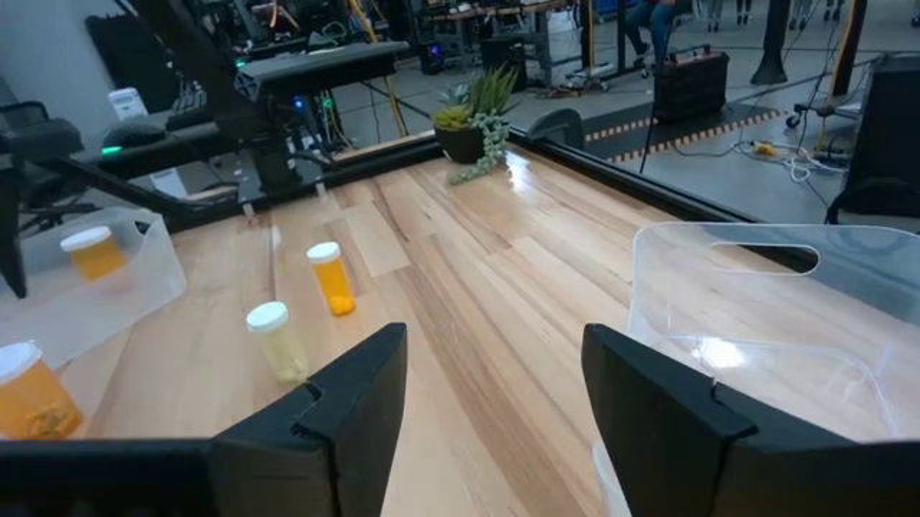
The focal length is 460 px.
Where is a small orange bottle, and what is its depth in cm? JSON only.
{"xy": [324, 256], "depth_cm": 37.4}
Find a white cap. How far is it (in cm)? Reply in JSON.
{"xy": [266, 318], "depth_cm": 30.4}
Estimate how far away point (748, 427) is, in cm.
6.0
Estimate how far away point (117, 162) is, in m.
0.927
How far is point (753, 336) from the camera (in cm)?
29.6
